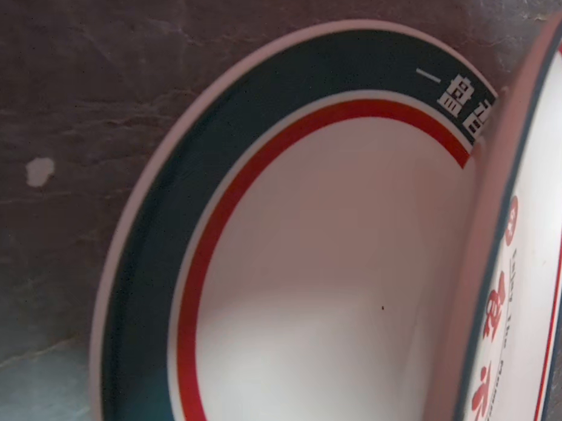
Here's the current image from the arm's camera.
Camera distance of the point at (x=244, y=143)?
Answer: 0.135 meters
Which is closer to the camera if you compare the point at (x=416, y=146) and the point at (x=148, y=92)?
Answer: The point at (x=148, y=92)
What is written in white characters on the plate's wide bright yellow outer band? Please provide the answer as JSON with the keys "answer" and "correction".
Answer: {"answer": "The white characters are Chinese and are partly hidden.", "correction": "The wide outer band is dark teal, not bright yellow."}
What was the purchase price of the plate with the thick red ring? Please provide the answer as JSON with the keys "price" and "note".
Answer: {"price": null, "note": "The purchase price cannot be determined from the photo."}
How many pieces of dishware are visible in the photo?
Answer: Two pieces of dishware are visible.
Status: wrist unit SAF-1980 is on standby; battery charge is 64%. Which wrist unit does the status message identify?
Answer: Unit SAF-1980.
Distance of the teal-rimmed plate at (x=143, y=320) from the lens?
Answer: 0.123 meters
